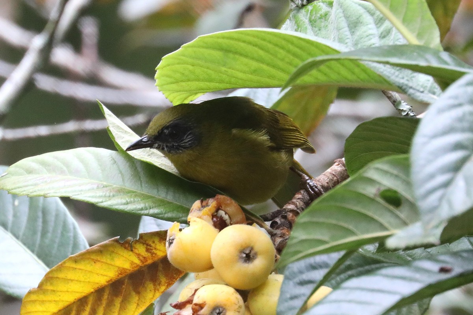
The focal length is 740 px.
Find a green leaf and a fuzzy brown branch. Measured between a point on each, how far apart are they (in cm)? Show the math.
Green leaf: at (253, 64), depth ≈ 37.6 cm
Fuzzy brown branch: at (300, 204), depth ≈ 40.5 cm
Difference across the image ≈ 7.7 cm
Depth difference = 40.5 − 37.6 = 2.9 cm
Total distance = √(difference across the image² + depth difference²) = √(7.7² + 2.9²) = 8.2 cm
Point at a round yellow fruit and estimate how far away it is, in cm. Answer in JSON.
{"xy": [243, 256], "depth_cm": 32.3}
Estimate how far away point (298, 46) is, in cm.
35.5
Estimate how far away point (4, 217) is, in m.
0.467
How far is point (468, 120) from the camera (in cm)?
28.1
